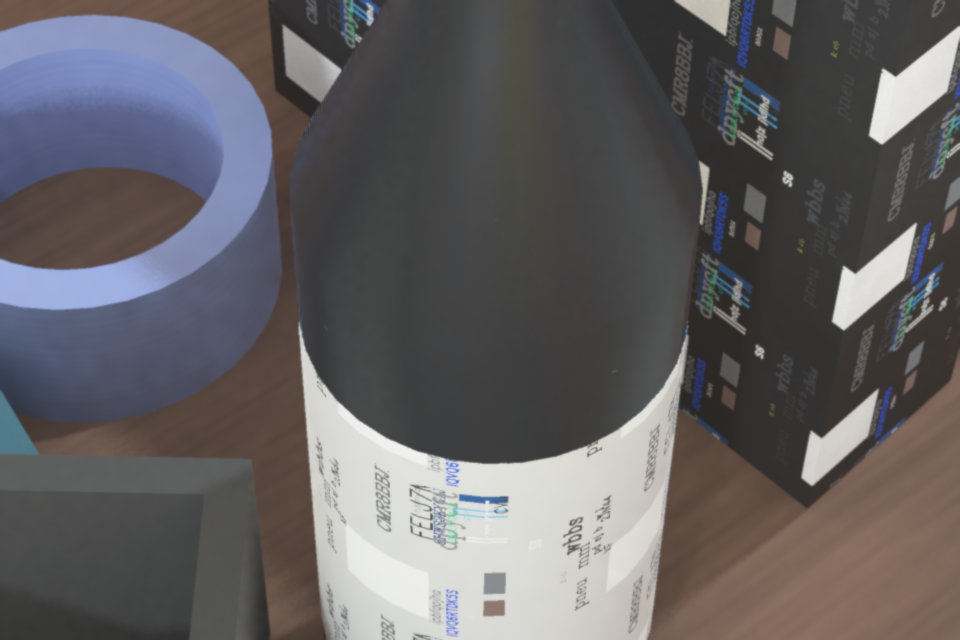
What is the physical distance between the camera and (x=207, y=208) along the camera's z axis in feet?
2.090

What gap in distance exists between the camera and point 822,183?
55.3cm

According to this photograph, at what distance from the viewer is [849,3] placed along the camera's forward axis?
0.510m

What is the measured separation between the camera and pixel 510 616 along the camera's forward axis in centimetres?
51.0

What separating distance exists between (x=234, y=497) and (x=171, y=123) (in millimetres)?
166

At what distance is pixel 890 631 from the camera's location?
2.030 feet

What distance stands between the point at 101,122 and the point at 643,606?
23.5 cm

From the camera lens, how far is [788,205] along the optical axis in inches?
22.35

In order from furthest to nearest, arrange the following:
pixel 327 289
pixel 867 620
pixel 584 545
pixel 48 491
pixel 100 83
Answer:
pixel 100 83 → pixel 867 620 → pixel 48 491 → pixel 584 545 → pixel 327 289

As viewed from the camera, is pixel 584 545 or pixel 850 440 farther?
pixel 850 440

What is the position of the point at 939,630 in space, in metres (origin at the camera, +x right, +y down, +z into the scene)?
(0.113, 0.077, 0.619)

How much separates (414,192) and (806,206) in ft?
0.523

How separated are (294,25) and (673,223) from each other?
27.0 cm

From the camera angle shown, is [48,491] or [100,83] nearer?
[48,491]

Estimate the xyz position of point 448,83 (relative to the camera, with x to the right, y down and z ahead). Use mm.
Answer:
(-5, -39, 416)

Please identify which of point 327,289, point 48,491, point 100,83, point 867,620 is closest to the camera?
point 327,289

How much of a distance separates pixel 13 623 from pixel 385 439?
0.165m

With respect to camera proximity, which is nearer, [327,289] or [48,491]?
[327,289]

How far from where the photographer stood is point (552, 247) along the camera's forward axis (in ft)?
1.411

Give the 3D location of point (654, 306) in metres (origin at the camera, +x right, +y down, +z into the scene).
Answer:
(0.031, -0.002, 0.449)

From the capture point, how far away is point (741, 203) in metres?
0.581

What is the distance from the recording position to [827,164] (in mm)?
548

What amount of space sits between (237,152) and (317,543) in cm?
14.2
